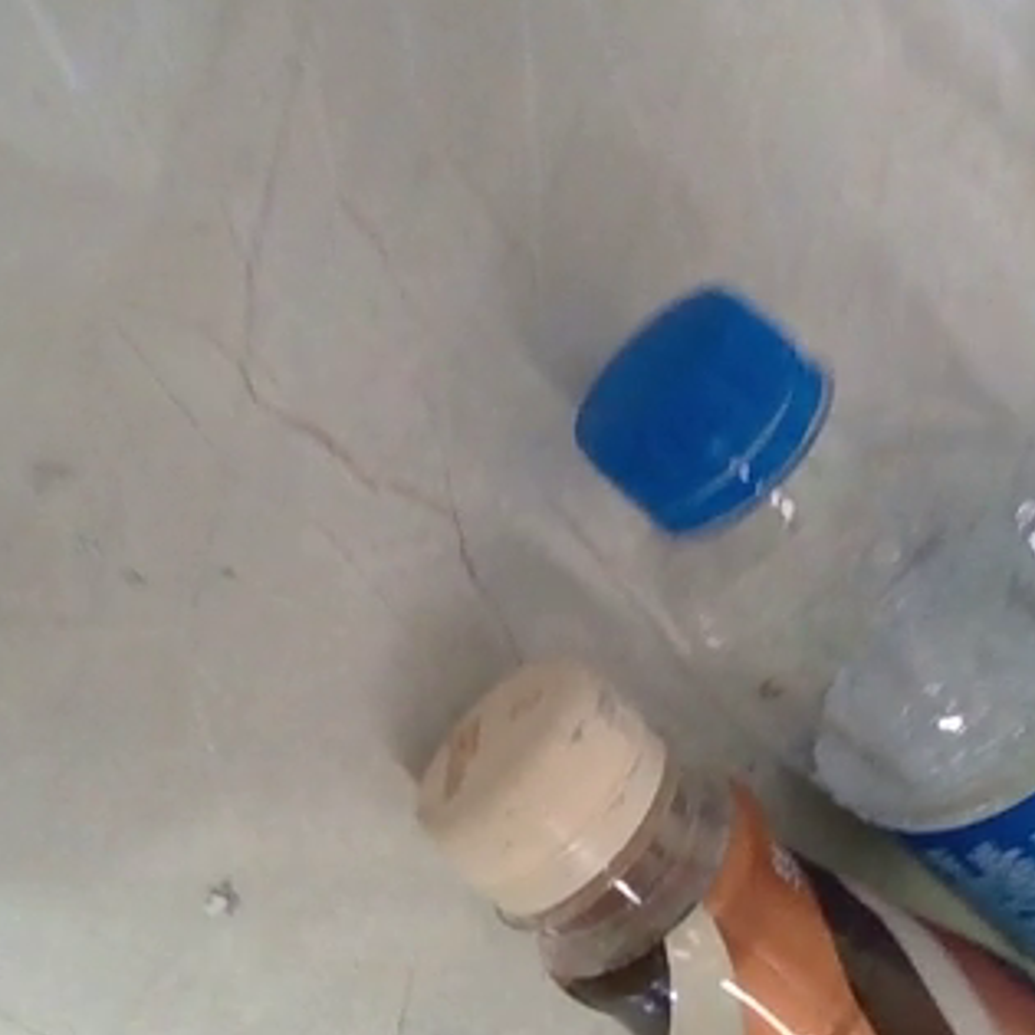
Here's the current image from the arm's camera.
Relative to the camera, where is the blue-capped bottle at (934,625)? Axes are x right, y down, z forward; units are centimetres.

[5.3, 1.5, 16.7]

